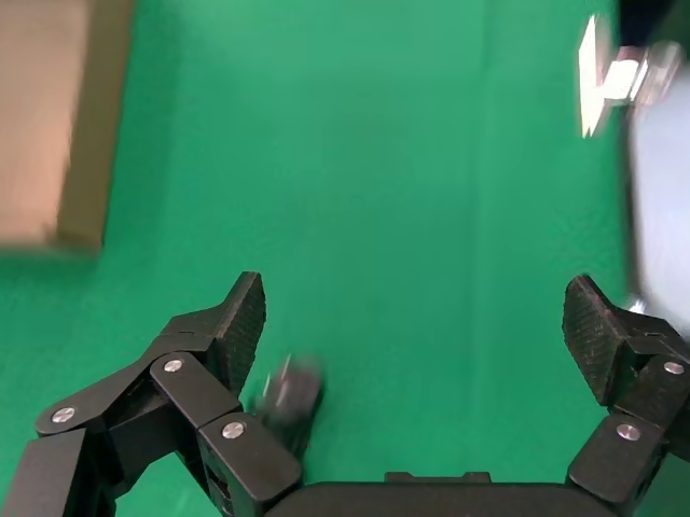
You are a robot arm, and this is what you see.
Q1. Point (491, 456) is how far from the camera? Answer in centimetres.
A1. Roughly 31.0cm

Q2. Tell me how far it is between point (270, 224) and point (332, 44). Answer in centimetres.
A2. Roughly 15.1cm

Q3. Let me know the depth of point (332, 44). Answer in centimetres.
A3. Roughly 37.0cm

Q4. Depth reading at point (270, 224)? Answer in centimetres.
A4. Roughly 35.0cm

